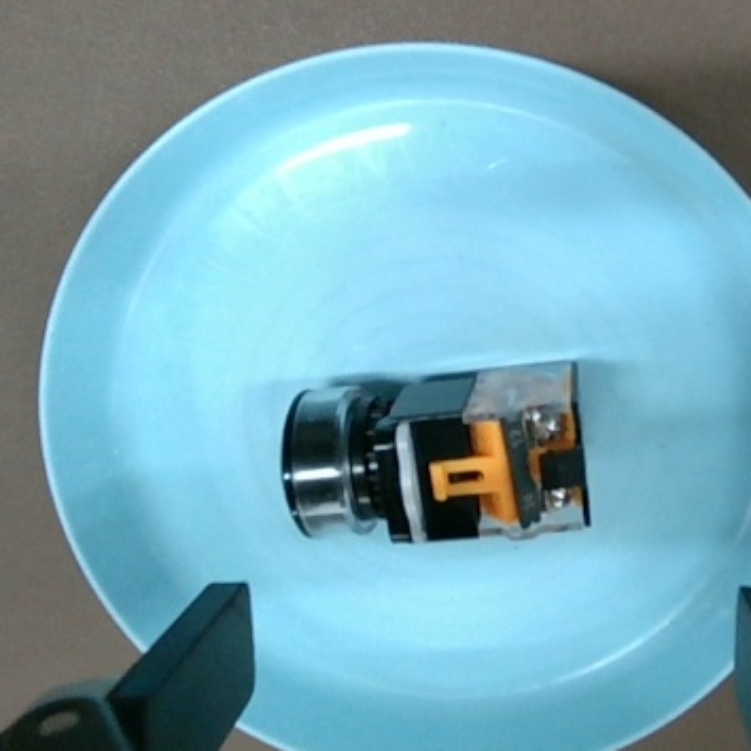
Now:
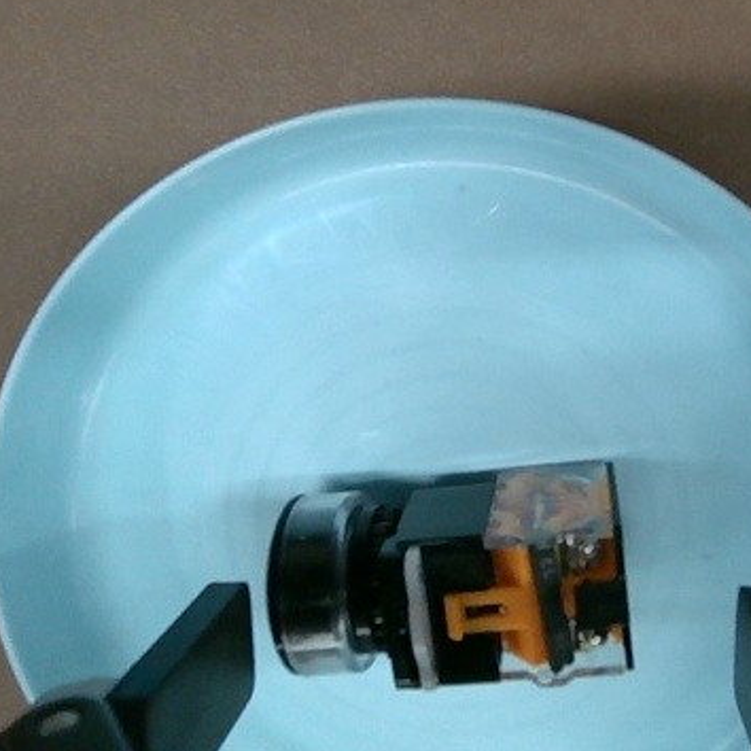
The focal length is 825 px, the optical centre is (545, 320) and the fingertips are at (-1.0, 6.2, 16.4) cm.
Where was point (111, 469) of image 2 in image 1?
[145, 375]
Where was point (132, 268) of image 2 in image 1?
[160, 196]
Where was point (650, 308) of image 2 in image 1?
[610, 230]
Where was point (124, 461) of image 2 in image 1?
[156, 367]
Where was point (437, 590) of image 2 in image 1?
[424, 458]
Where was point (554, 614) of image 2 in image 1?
[523, 479]
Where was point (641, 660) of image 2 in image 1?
[597, 519]
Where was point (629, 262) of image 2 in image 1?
[593, 189]
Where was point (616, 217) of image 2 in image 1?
[581, 149]
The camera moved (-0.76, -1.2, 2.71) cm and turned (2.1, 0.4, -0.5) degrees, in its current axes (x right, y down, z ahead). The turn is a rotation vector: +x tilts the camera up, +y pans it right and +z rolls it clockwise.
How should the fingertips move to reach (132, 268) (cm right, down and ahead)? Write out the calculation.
In image 1: (160, 196)
Lens distortion: small
With the camera's turn undone = (160, 196) rotated by (-2.1, -0.4, 0.5) degrees = (156, 223)
Parallax in y = 223 − 268 = -45 px
Pixels from centre = 223 − 320 = -97 px
Depth = (focal length × move down − pixels from centre × move ahead) ÷ parallax = (825 × (-1.2) − (-97) × 2.71) ÷ (-45) = (-990 − (-262.87)) ÷ (-45) = -727.13 ÷ (-45) = 16.2 cm
Right of the camera = (x − centre x) × depth ÷ focal length = (132 − 545) × 16.2 ÷ 825 = -8.1 cm
Down from the camera = (y − centre y) × depth ÷ focal length = (268 − 320) × 16.2 ÷ 825 = -1.0 cm
From the fingertips = (right, down, depth) − fingertips = (-8.1, -1.0, 16.2) − (-1.0, 6.2, 16.4) = (-7.1, -7.2, -0.2) cm
Would closing now pinch that exact spot? no
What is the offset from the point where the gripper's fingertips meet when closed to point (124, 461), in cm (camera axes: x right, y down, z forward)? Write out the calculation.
In image 1: (156, 367)
Lens distortion: small
With the camera's turn undone = (156, 367) rotated by (-2.1, -0.4, 0.5) degrees = (147, 394)
Parallax in y = 394 − 461 = -67 px
Pixels from centre = 394 − 320 = 74 px
Depth = (focal length × move down − pixels from centre × move ahead) ÷ parallax = (825 × (-1.2) − 74 × 2.71) ÷ (-67) = (-990 − 200.54) ÷ (-67) = -1190.54 ÷ (-67) = 17.8 cm
Right of the camera = (x − centre x) × depth ÷ focal length = (124 − 545) × 17.8 ÷ 825 = -9.1 cm
Down from the camera = (y − centre y) × depth ÷ focal length = (461 − 320) × 17.8 ÷ 825 = 3.0 cm
From the fingertips = (right, down, depth) − fingertips = (-9.1, 3.0, 17.8) − (-1.0, 6.2, 16.4) = (-8.1, -3.2, 1.4) cm
Would closing now pinch that exact spot? no
